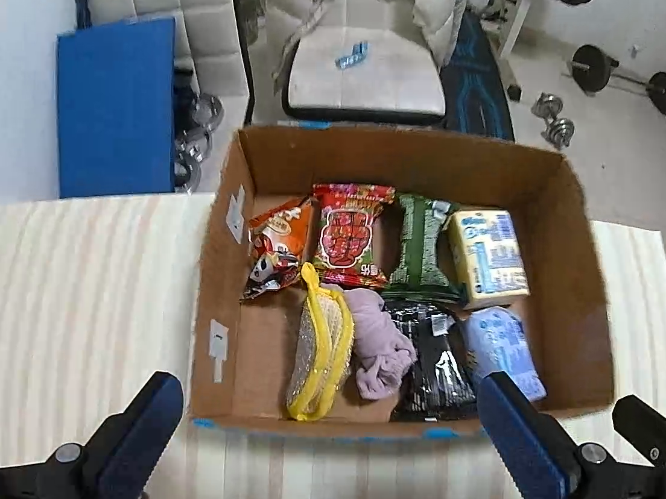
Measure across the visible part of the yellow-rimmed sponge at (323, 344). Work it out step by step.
Actual size ≈ 4.3 cm
Edges: (298, 341), (352, 348)
Apparent size = √((352 − 298)² + (348 − 341)²) = 54 px
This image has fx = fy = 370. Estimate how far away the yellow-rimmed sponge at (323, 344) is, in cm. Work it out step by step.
Depth = focal length × actual size / apparent size = 370 × 4.3 / 54 = 29.5 cm
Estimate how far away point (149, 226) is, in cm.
38.3
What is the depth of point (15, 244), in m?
0.37
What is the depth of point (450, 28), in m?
0.88
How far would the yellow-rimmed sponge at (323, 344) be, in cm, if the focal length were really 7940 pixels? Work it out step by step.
Depth = focal length × actual size / apparent size = 7940 × 4.3 / 54 = 632.3 cm
